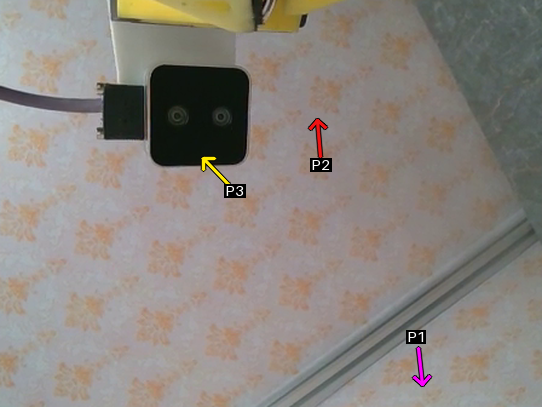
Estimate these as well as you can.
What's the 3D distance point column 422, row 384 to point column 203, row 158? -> ~513 millimetres
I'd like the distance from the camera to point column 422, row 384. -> ~596 millimetres
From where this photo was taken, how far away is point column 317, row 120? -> ~665 millimetres
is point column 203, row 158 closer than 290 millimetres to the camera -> yep
